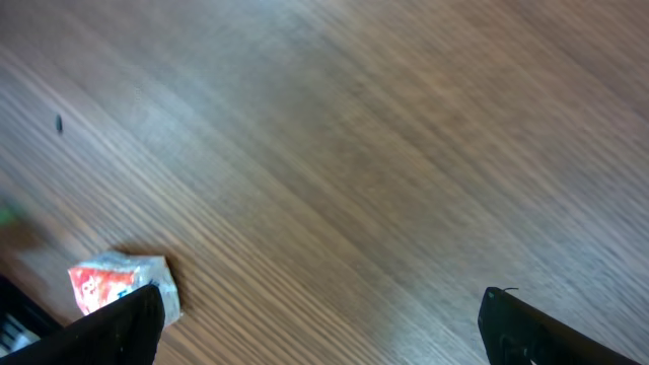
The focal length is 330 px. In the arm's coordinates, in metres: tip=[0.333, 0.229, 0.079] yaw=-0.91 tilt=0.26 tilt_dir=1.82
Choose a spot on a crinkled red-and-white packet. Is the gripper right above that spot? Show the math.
Crinkled red-and-white packet: at (112, 275)
Going straight down, the gripper lands at: (362, 193)
Error right in the picture ≈ -0.157 m
Error up in the picture ≈ -0.063 m
Picture right, in the arm's axes = (cos(yaw), sin(yaw)) = (cos(-0.91), sin(-0.91)) = (0.614, -0.790)
Picture up, in the arm's axes = (-sin(yaw), cos(yaw)) = (0.790, 0.614)
Move = error right × picture right + error up × picture up = -0.157 × (0.614, -0.790) + (-0.063) × (0.790, 0.614) = (-0.146, 0.085) m
Goal = tip + move = (0.333, 0.229) + (-0.146, 0.085) = (0.187, 0.314) m
Distance to move = √((-0.146)² + 0.085²) = 0.169 m
Lined up (within 0.02 m)? 0.169 ≥ 0.02, so no
